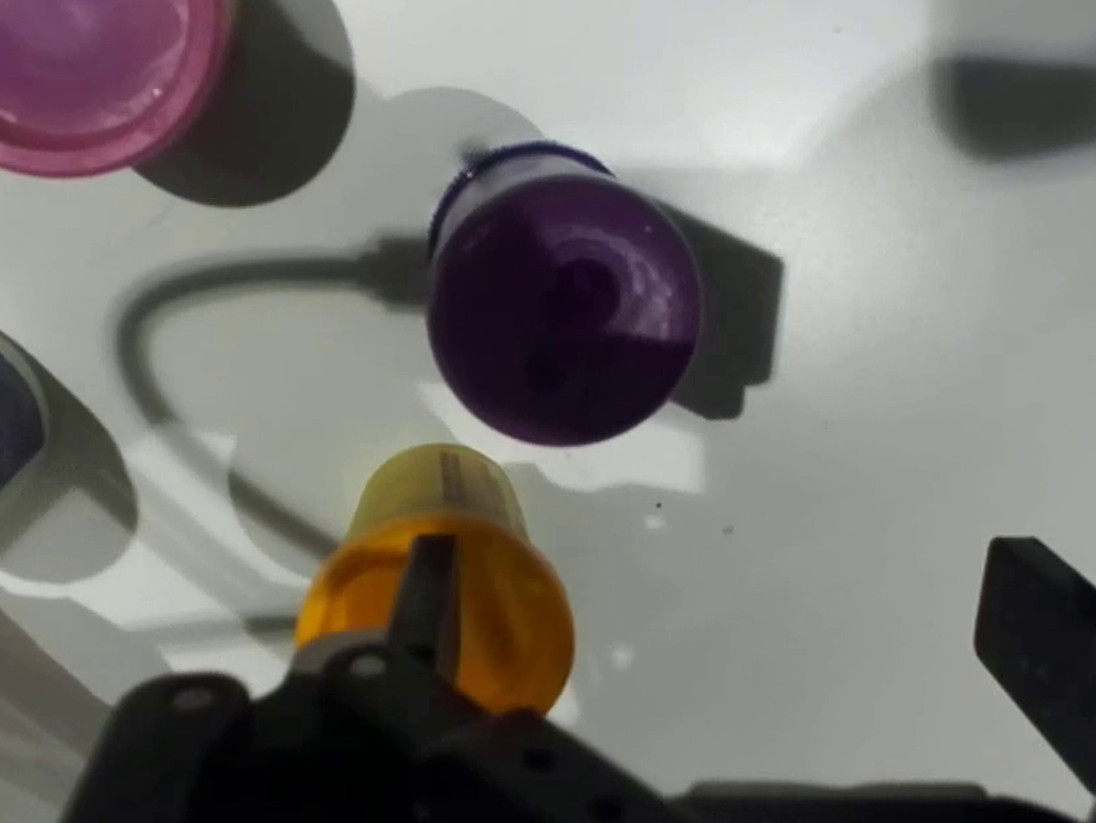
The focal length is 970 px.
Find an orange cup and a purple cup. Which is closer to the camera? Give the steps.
Orange cup: at (522, 616), depth ≈ 18.1 cm
Purple cup: at (562, 310), depth ≈ 15.5 cm
Compare the depths: 15.5 < 18.1
Closer: purple cup
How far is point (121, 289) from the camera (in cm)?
20.5
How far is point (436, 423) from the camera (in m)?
0.22
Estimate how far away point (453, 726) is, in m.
0.10
